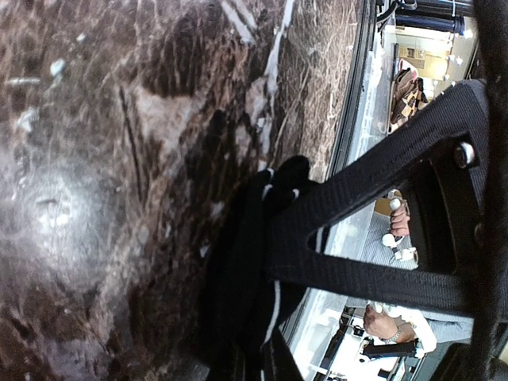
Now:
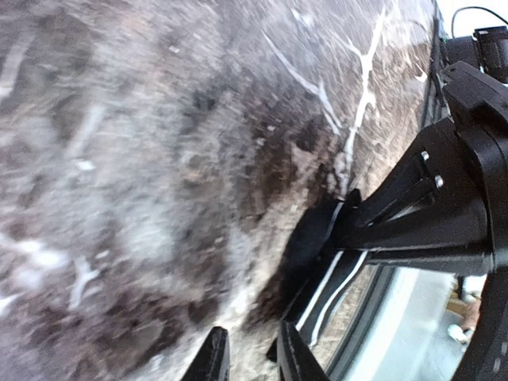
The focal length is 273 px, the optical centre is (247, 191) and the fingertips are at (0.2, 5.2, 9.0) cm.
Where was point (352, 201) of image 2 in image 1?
[291, 179]
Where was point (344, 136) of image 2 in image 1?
[262, 46]
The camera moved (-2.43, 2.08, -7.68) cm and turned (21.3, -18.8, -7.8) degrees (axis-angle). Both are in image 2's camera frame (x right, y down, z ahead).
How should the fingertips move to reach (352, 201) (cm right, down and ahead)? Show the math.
Match in image 1: (291, 179)
Lens distortion: small
Without the rotation = (291, 179) rotated by (-21.3, 18.8, 7.8) degrees = (393, 304)
Parallax in y = 304 - 201 = 103 px
Pixels from centre = 304 - 191 = 113 px
Depth = (focal length * move down - pixels from centre * move ahead) / parallax = (273 * 2.08 - 113 * (-7.68)) / 103 = (567.84 - (-867.84)) / 103 = 1435.68 / 103 = 13.9 cm
Right of the camera: about 5.7 cm
Down from the camera: about 0.5 cm
From the fingertips = (right, down, depth) - fingertips = (5.7, 0.5, 13.9) - (0.2, 5.2, 9.0) = (5.5, -4.7, 4.9) cm
Would the fingertips close on that exact spot? no
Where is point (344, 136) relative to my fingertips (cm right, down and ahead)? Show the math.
Match in image 1: (262, 46)
Lens distortion: too large to triangulate
Depth by eye: about 15.5 cm
Right of the camera: about 5.8 cm
Down from the camera: about -3.3 cm
From the fingertips = (right, down, depth) - fingertips = (5.8, -3.3, 15.5) - (0.2, 5.2, 9.0) = (5.6, -8.5, 6.5) cm
Would the fingertips close on that exact spot? no
